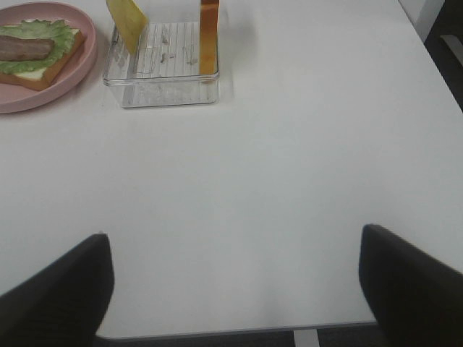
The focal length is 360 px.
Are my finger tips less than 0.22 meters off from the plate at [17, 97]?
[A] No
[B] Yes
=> [A]
